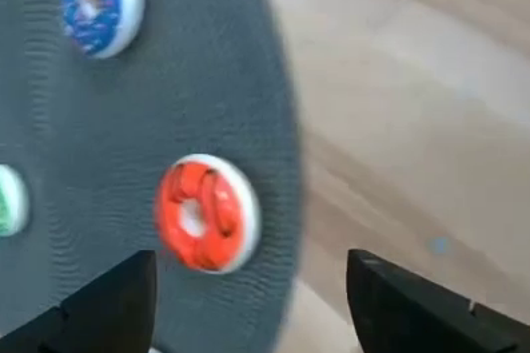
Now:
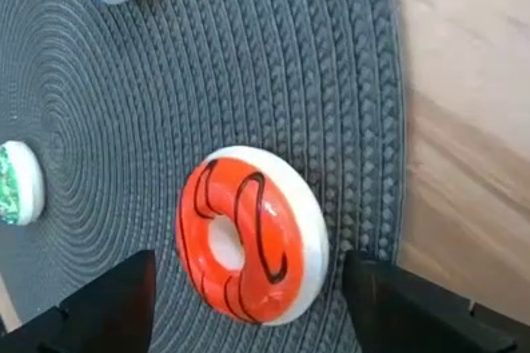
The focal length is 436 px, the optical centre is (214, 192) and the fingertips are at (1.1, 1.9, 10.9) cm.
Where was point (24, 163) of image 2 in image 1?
[11, 182]
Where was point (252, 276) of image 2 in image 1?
[211, 239]
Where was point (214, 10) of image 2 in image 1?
[175, 64]
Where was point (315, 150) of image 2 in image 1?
[247, 154]
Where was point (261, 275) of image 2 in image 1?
[217, 238]
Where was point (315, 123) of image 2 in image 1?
[246, 137]
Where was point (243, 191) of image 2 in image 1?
[203, 182]
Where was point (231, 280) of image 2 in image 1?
[197, 243]
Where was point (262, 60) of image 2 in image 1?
[209, 98]
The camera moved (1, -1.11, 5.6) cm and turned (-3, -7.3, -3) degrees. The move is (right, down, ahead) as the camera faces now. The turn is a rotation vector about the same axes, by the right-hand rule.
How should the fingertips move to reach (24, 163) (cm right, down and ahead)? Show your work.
Same point in image 1: (11, 182)
Lens distortion: small
With the camera's turn undone = (11, 182) rotated by (3, 7.3, 3) degrees = (76, 151)
Shift in x = 76 - 24 = 52 px
Pixels from centre = 76 - 214 = -138 px
Depth = (focal length · move right - pixels from centre · move ahead) / shift = (436 · 1 - (-138) · 5.6) / 52 = (436 - (-772.8)) / 52 = 1208.8 / 52 = 23.2 cm
Right of the camera = (x - centre x) · depth / focal length = (24 - 214) · 23.2 / 436 = -10.1 cm
Down from the camera = (y - centre y) · depth / focal length = (163 - 192) · 23.2 / 436 = -1.5 cm
From the fingertips = (right, down, depth) - fingertips = (-10.1, -1.5, 23.2) - (1.1, 1.9, 10.9) = (-11.2, -3.4, 12.3) cm
Would closing now pinch that exact spot? no
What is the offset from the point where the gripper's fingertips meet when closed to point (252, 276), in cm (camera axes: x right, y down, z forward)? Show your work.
Same point in image 1: (211, 239)
Lens distortion: small
With the camera's turn undone = (211, 239) rotated by (3, 7.3, 3) degrees = (265, 217)
Shift in y = 217 - 276 = -59 px
Pixels from centre = 217 - 192 = 25 px
Depth = (focal length · move down - pixels from centre · move ahead) / shift = (436 · (-1.11) - 25 · 5.6) / (-59) = (-483.96 - 140) / (-59) = -623.96 / (-59) = 10.6 cm
Right of the camera = (x - centre x) · depth / focal length = (252 - 214) · 10.6 / 436 = 0.9 cm
Down from the camera = (y - centre y) · depth / focal length = (276 - 192) · 10.6 / 436 = 2.0 cm
From the fingertips = (right, down, depth) - fingertips = (0.9, 2.0, 10.6) - (1.1, 1.9, 10.9) = (-0.2, 0.1, -0.3) cm
Would closing now pinch that exact spot? yes
